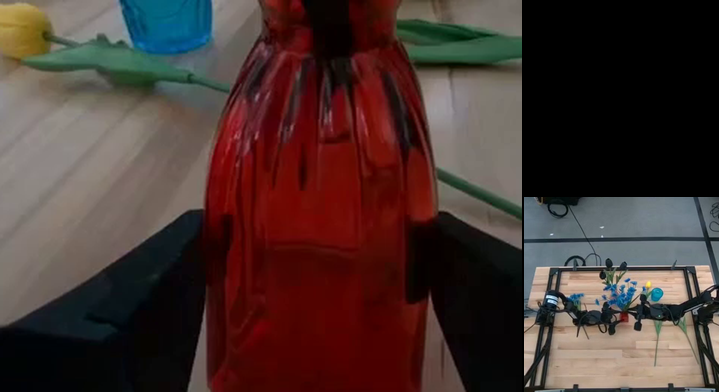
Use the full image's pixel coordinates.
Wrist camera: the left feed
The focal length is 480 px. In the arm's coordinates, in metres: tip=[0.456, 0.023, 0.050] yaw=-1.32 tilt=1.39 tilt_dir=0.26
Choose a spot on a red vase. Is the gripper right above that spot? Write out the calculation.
Red vase: at (315, 181)
Where the gripper would land: (325, 237)
Offset right in the picture ≈ -0.003 m
Offset up in the picture ≈ -0.007 m (measured in the arm's xy plane; from this camera angle, the point appears above the landing spot)
Picture right, in the arm's axes = (cos(yaw), sin(yaw)) = (cos(-1.32), sin(-1.32)) = (0.248, -0.969)
Picture up, in the arm's axes = (-sin(yaw), cos(yaw)) = (0.969, 0.248)
Move = offset right * picture right + offset up * picture up = -0.003 * (0.248, -0.969) + (-0.007) * (0.969, 0.248) = (-0.008, 0.001) m
New position = tip + move = (0.456, 0.023) + (-0.008, 0.001) = (0.448, 0.024) m
Distance to move = sqrt((-0.008)^2 + 0.001^2) = 0.008 m
Lined up (within 0.02 m)? 0.008 < 0.02, so yes
